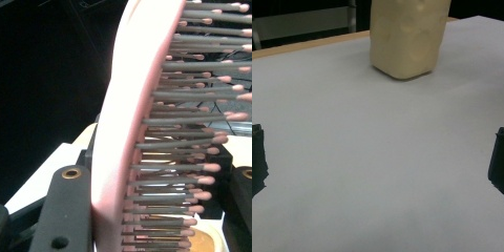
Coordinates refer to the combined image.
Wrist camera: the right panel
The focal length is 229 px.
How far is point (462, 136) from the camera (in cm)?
23.4
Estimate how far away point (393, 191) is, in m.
0.183
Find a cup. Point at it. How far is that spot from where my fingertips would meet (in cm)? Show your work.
Where the fingertips would meet: pixel (375, 141), depth: about 11.4 cm
Cup: pixel (409, 35), depth: about 28.0 cm
Forward = object depth - fingertip depth = 28.0 - 11.4 = 16.6 cm
Right of the fingertips: about 5.5 cm
Down from the fingertips: about -12.0 cm
Straight-line distance = sqrt(forward^2 + right^2 + down^2) = sqrt(16.6^2 + 5.5^2 + (-12.0)^2) = 21.2 cm
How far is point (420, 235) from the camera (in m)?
0.155
